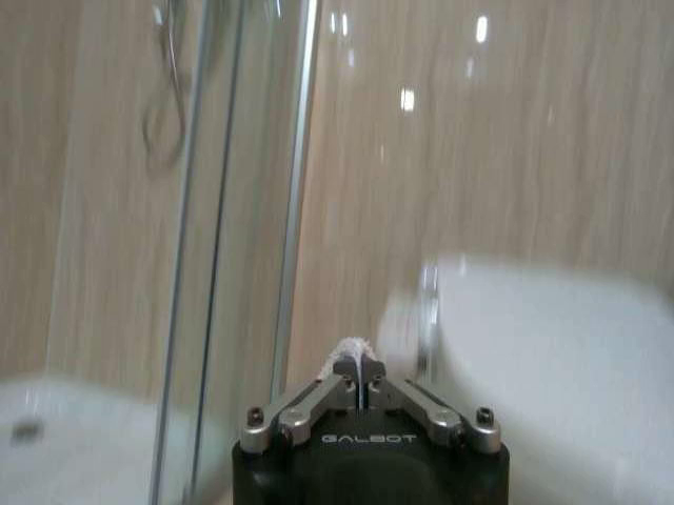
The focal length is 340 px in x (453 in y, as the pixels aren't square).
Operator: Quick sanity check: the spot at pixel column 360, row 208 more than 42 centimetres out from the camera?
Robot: yep
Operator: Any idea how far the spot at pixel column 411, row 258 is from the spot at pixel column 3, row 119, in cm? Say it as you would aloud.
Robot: one hundred twenty-two centimetres
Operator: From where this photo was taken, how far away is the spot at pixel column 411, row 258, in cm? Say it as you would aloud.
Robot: ninety-five centimetres
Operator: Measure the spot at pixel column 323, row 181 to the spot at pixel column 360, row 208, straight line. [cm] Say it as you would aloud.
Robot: thirteen centimetres
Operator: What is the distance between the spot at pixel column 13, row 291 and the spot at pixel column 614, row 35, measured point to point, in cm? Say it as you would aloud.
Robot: one hundred eighty centimetres
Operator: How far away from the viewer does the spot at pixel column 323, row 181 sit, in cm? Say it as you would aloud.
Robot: one hundred two centimetres
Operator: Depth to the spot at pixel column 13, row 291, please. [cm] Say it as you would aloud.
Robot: one hundred three centimetres
